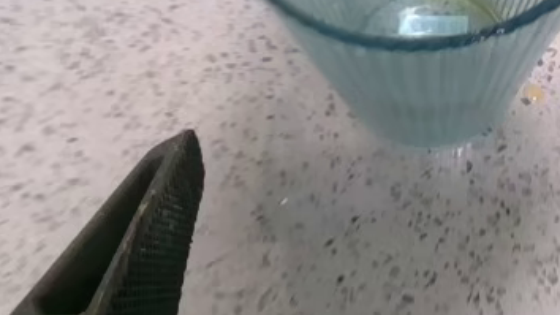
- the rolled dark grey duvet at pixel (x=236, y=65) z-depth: Rolled dark grey duvet not found
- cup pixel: (x=429, y=24)
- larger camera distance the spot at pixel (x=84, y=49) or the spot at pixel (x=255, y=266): The spot at pixel (x=84, y=49)
